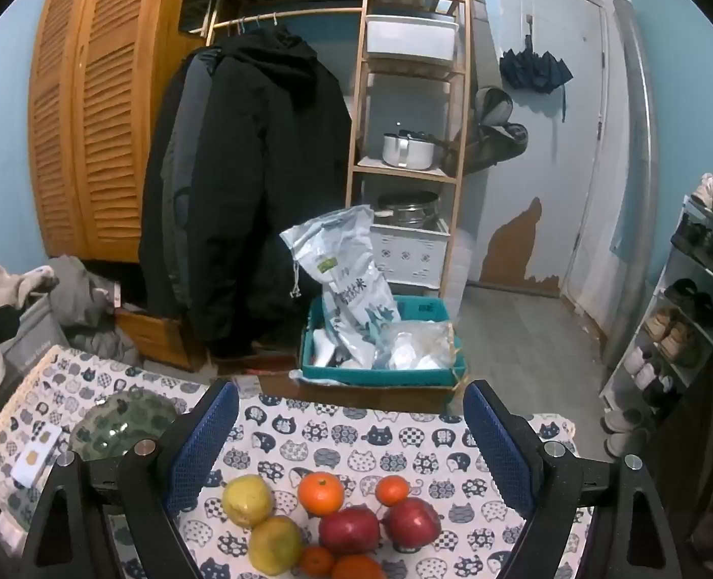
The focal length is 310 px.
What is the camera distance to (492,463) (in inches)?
3.26

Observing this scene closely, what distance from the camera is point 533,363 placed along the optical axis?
1.19 m

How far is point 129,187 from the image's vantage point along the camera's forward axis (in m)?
0.67

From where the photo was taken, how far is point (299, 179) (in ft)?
2.19

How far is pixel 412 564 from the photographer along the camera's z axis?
0.915 ft

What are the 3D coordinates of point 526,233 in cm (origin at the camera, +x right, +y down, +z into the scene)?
(95.1, -32.2, 155.5)

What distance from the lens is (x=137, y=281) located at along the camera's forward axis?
983 millimetres

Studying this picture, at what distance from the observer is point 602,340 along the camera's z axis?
1295 mm

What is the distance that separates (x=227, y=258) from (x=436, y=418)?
1.751ft

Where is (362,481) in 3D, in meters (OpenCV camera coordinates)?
(0.009, 0.277, 0.393)

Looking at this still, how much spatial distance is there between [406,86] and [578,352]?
4.619ft

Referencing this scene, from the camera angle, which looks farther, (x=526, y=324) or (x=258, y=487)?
(x=526, y=324)

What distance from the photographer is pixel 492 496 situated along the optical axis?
36.2 cm

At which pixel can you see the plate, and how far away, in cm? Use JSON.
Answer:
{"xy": [123, 425], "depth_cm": 40.6}

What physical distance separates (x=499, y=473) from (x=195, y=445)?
92 millimetres

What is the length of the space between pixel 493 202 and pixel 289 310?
127.8cm

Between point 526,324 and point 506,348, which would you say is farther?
point 526,324

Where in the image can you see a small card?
(35, 463)

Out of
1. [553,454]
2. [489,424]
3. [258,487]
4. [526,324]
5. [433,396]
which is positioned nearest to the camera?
[553,454]
